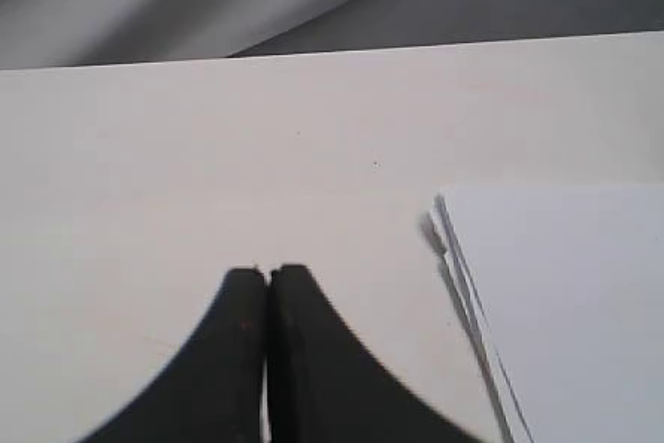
The paper located at column 616, row 336 lies to the gripper's right.
